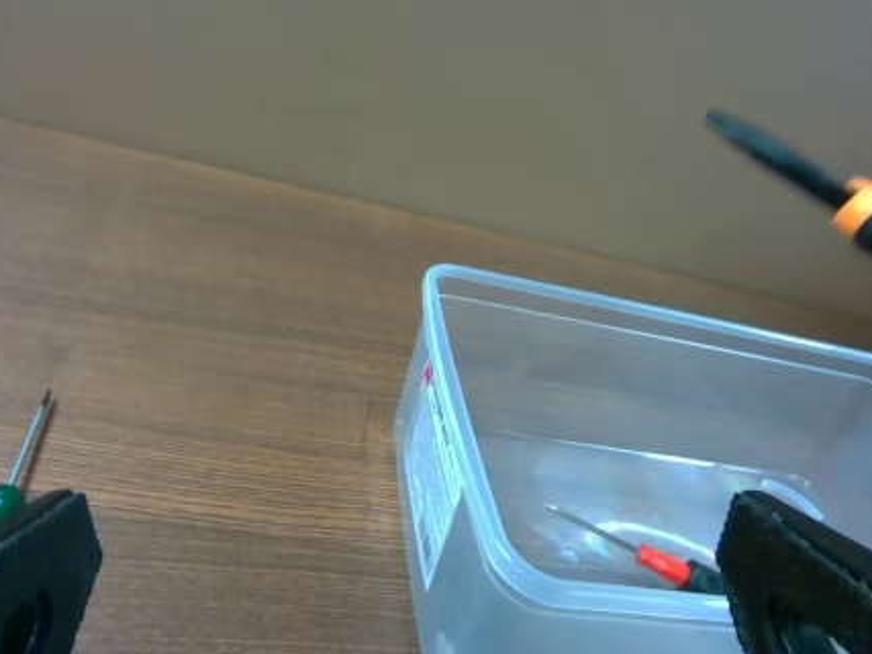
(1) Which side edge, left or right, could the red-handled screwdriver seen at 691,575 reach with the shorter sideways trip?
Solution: right
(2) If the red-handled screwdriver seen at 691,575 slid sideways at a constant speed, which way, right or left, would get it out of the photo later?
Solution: left
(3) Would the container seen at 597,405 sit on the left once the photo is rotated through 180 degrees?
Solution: yes
